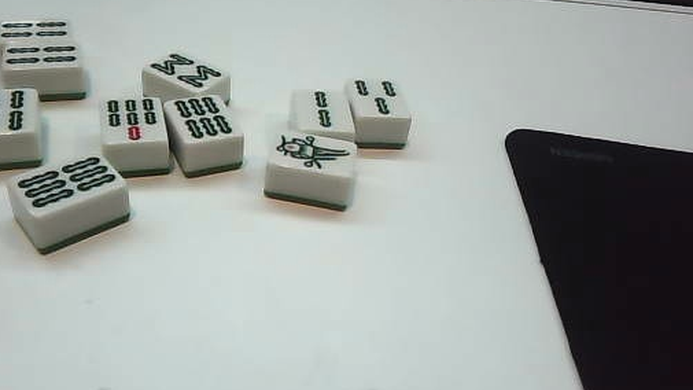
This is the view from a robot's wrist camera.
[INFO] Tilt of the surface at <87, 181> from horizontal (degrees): 1
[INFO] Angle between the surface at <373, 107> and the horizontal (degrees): 4
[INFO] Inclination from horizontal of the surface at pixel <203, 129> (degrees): 2
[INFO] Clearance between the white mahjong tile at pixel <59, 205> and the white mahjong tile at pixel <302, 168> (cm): 6.7
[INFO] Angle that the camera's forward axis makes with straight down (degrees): 52
